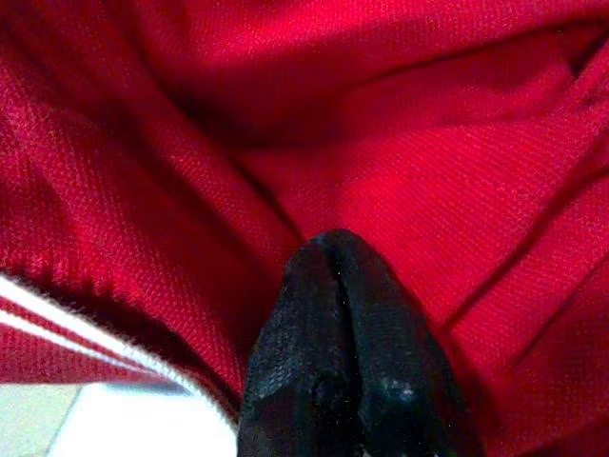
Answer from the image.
Q: What is the distance between the camera and the spot at pixel 505,133, in centimetres?
A: 8.6 centimeters.
Q: What is the distance between the spot at pixel 291,334 and the spot at pixel 220,352, measured point to point, in centimetres?
A: 1.7 centimeters.
Q: Compute the depth of the spot at pixel 378,255 in camera coordinates. (Unit: centimetres)
A: 8.2 centimeters.
